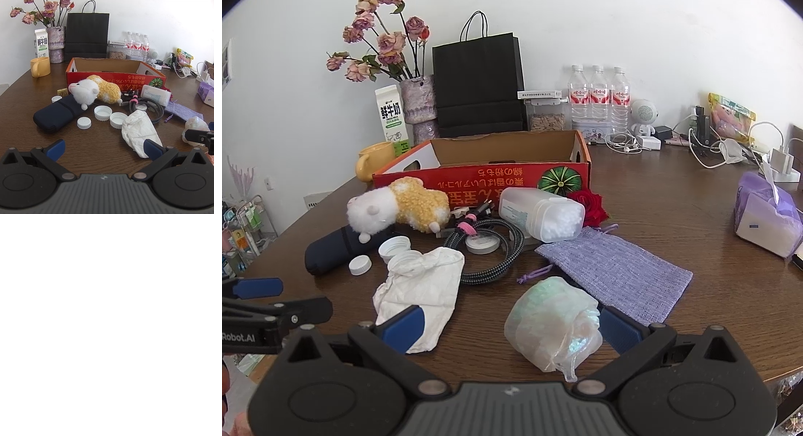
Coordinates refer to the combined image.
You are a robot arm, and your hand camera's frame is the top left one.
which is deeper the plush sheep @ (95,93) or the point at (57,89) Answer: Of the plush sheep @ (95,93) and the point at (57,89), the one with the larger depth is the point at (57,89).
which is deeper the red box @ (115,77) or the point at (74,34) Answer: Of the red box @ (115,77) and the point at (74,34), the one with the larger depth is the point at (74,34).
which is deeper the navy pouch @ (56,113) or the point at (43,15) Answer: Of the navy pouch @ (56,113) and the point at (43,15), the one with the larger depth is the point at (43,15).
which is deeper the point at (152,30) or the crumpled white cloth @ (140,130) Answer: Of the point at (152,30) and the crumpled white cloth @ (140,130), the one with the larger depth is the point at (152,30).
which is deeper the point at (137,180) or the desk @ (14,115) Answer: Of the point at (137,180) and the desk @ (14,115), the one with the larger depth is the desk @ (14,115).
which is deeper the point at (47,28) or the point at (82,86) Answer: Of the point at (47,28) and the point at (82,86), the one with the larger depth is the point at (47,28).
